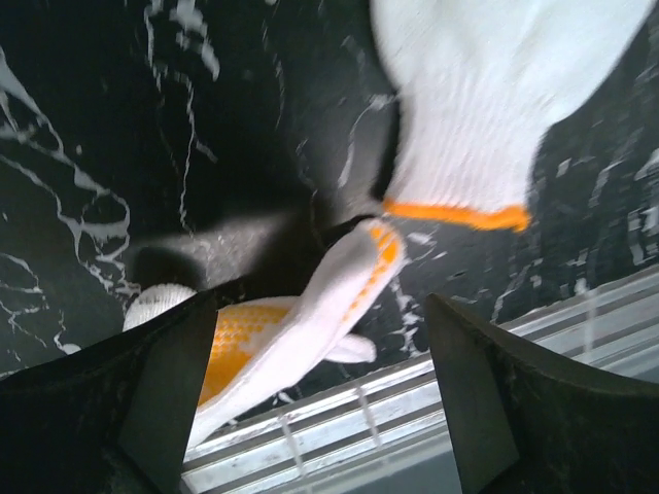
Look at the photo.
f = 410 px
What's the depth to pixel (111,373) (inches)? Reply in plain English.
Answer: Pixel (111,373) sits 3.0 inches from the camera.
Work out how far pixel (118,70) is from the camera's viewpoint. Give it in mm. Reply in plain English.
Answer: Pixel (118,70) lies at roughly 143 millimetres from the camera.
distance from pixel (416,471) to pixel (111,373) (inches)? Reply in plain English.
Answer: Pixel (416,471) and pixel (111,373) are 10.8 inches apart.
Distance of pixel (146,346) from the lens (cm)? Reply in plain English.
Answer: The distance from the camera to pixel (146,346) is 9.2 centimetres.
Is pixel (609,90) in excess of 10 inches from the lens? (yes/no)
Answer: no
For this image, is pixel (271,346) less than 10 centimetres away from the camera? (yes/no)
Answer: no
